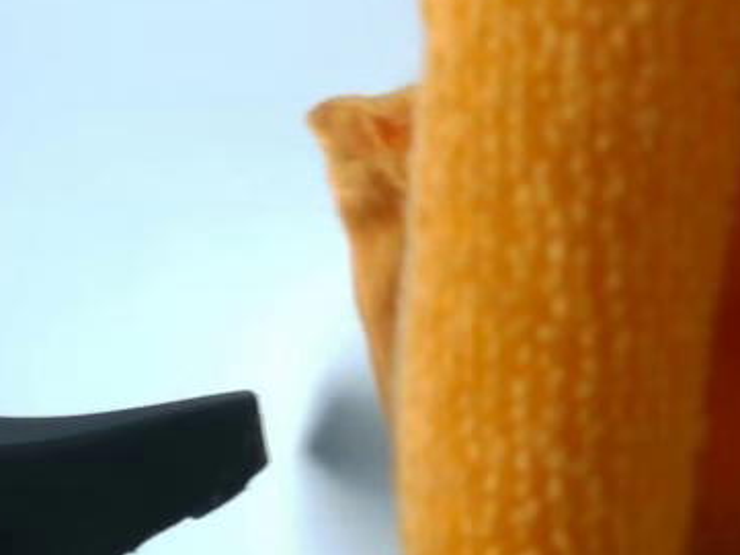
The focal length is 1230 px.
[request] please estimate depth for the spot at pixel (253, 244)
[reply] 302 millimeters
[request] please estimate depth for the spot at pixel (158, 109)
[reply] 337 millimeters
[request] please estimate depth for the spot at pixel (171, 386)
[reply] 337 millimeters
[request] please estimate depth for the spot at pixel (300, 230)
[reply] 286 millimeters
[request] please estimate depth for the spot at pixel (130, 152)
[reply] 352 millimeters
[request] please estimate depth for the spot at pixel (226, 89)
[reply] 309 millimeters
